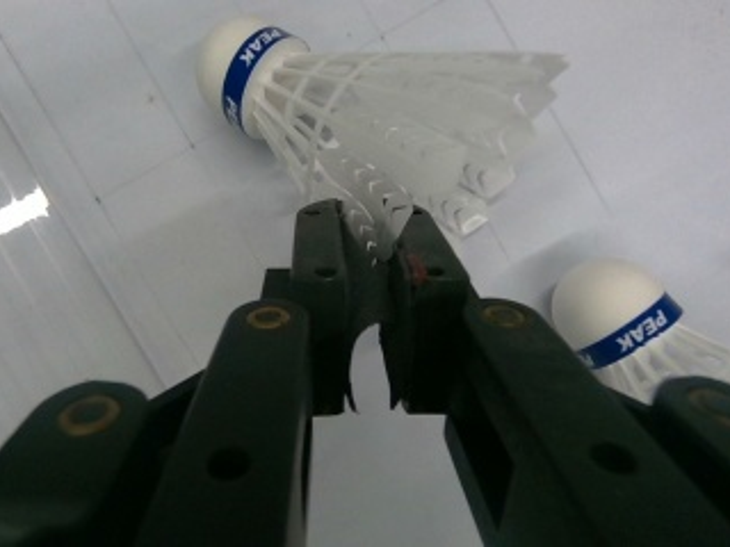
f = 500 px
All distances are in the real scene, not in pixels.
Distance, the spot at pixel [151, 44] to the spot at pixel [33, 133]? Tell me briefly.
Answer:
Just about 40 mm.
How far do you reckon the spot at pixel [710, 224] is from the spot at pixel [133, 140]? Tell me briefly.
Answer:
About 161 mm apart.
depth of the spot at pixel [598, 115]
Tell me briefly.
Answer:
Close to 140 mm.
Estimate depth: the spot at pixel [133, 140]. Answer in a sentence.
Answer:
I'd say 130 mm.
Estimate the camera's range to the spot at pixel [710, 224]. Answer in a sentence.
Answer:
The depth is 144 mm.
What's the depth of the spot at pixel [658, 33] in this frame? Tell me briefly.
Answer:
Roughly 141 mm from the viewpoint.
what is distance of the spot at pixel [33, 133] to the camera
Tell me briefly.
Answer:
128 mm, roughly.
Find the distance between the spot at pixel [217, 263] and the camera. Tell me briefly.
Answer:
133 mm from the camera.
